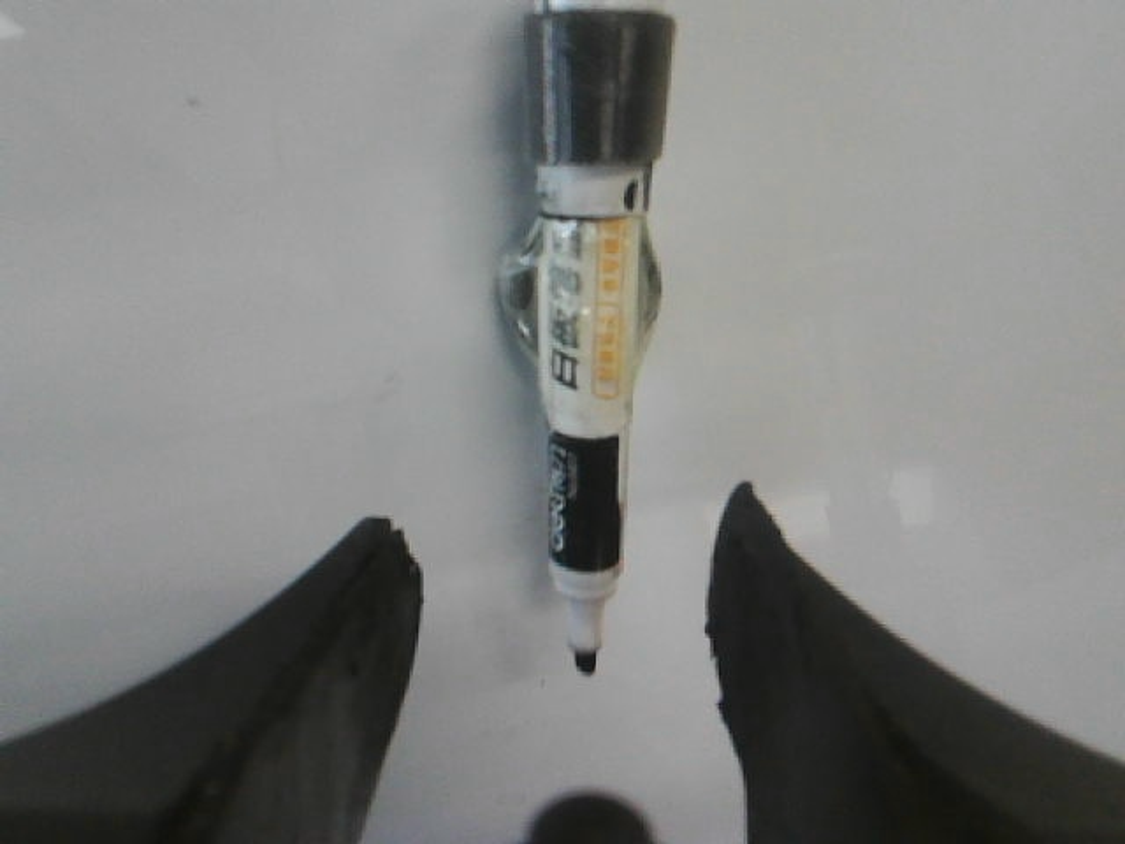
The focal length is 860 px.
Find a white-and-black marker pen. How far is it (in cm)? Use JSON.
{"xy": [580, 291], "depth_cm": 14.1}
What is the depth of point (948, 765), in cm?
6.6
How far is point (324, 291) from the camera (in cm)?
16.3
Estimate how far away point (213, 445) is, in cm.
17.5
